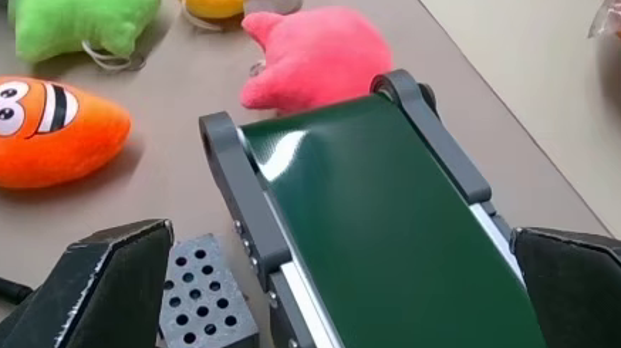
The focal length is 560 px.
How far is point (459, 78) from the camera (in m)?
0.407
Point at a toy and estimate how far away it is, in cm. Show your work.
Location: (29, 132)
Edges: (21, 188), (31, 79)
Size in the image = sqrt((31 - 21)^2 + (188 - 79)^2) = 109 px
True size: about 6.2 cm
Distance from the camera = focal length * true size / size in the image = 560 * 6.2 / 109 = 31.9 cm
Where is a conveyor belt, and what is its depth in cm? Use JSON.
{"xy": [429, 308], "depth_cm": 22.7}
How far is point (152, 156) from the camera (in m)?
0.353
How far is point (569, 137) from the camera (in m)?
0.377
